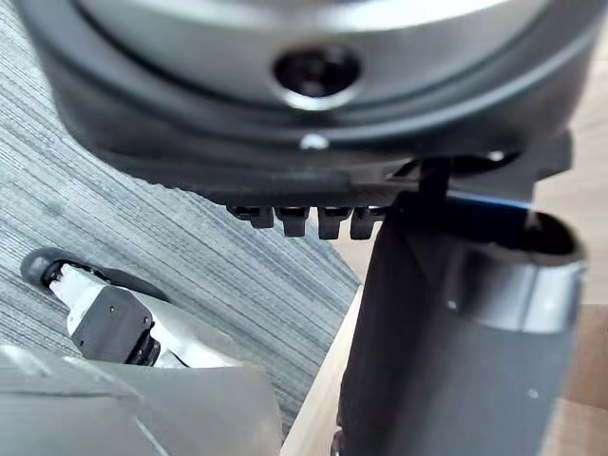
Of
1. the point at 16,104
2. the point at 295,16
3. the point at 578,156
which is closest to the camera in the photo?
the point at 295,16

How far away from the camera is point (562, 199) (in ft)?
0.84

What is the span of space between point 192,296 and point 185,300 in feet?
0.04

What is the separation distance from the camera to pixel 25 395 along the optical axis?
70 millimetres

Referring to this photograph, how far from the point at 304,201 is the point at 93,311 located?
312mm

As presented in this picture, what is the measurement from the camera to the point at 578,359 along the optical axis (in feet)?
1.16

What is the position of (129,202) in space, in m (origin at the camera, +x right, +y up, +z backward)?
(-0.309, 0.069, -0.472)

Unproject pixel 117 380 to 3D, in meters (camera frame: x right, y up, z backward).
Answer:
(-0.066, -0.045, -0.095)

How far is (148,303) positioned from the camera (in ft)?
0.86

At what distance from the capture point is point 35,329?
404 mm

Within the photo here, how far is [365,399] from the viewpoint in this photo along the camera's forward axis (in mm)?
59

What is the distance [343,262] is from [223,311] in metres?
0.30

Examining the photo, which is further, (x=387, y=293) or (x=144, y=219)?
(x=144, y=219)

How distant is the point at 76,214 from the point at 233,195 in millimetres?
493

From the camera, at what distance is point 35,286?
1.339 ft

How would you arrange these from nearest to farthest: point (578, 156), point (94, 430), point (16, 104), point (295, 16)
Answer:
1. point (295, 16)
2. point (94, 430)
3. point (578, 156)
4. point (16, 104)

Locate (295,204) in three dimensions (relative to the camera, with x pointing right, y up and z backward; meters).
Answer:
(-0.006, 0.012, -0.088)

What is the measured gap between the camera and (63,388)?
3.16 inches

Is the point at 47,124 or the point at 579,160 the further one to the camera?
the point at 47,124

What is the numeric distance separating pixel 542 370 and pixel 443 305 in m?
0.02

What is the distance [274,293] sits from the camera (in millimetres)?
595

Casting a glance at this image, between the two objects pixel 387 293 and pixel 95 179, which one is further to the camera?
pixel 95 179

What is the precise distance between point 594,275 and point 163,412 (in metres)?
0.39
